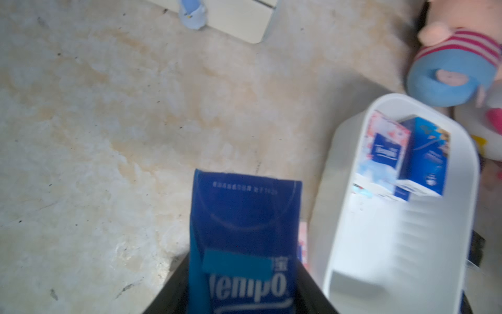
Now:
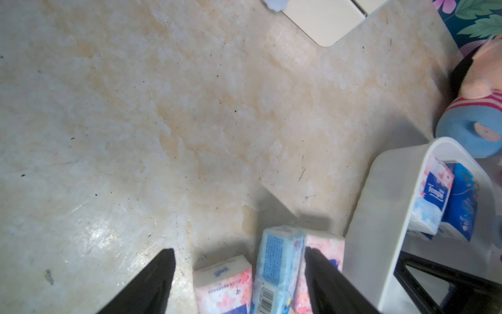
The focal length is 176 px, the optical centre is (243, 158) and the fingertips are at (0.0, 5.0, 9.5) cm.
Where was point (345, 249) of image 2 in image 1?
[308, 230]
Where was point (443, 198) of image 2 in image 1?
[396, 156]
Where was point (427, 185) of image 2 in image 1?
[375, 147]
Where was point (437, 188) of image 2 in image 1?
[387, 147]
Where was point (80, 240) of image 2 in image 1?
[72, 262]
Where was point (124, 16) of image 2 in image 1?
[70, 77]
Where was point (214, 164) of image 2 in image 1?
[170, 178]
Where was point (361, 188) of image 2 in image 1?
[324, 165]
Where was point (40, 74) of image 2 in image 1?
[17, 142]
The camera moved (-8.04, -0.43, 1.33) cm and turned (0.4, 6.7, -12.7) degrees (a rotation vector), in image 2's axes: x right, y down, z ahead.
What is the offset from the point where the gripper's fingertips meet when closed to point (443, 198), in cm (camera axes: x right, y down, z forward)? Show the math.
Same point in image 1: (396, 156)
Lens distortion: small
Without the rotation = (396, 156) rotated by (-0.4, -6.7, 12.7) degrees = (360, 186)
Shift in x = 360 - 443 = -83 px
Pixels from centre = 360 - 243 = 117 px
Depth = (focal length * move right - pixels from centre * move ahead) / shift = (176 * (-8.04) - 117 * 1.33) / (-83) = (-1415.04 - 155.61) / (-83) = -1570.65 / (-83) = 18.9 cm
Right of the camera ~ 21.6 cm
Down from the camera ~ 4.1 cm
Offset = (right, down, depth) - fingertips = (21.6, 4.1, 18.9) - (0.0, 5.0, 9.5) = (21.6, -0.9, 9.4) cm
Between the fingers? no
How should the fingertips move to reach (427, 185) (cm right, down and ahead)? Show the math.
Same point in image 1: (375, 147)
Lens distortion: small
Without the rotation = (375, 147) rotated by (-0.4, -6.7, 12.7) degrees = (345, 174)
Shift in x = 345 - 427 = -82 px
Pixels from centre = 345 - 243 = 102 px
Depth = (focal length * move right - pixels from centre * move ahead) / shift = (176 * (-8.04) - 102 * 1.33) / (-82) = (-1415.04 - 135.66) / (-82) = -1550.7 / (-82) = 18.9 cm
Right of the camera ~ 19.9 cm
Down from the camera ~ 2.8 cm
Offset = (right, down, depth) - fingertips = (19.9, 2.8, 18.9) - (0.0, 5.0, 9.5) = (19.9, -2.2, 9.4) cm
Between the fingers? no
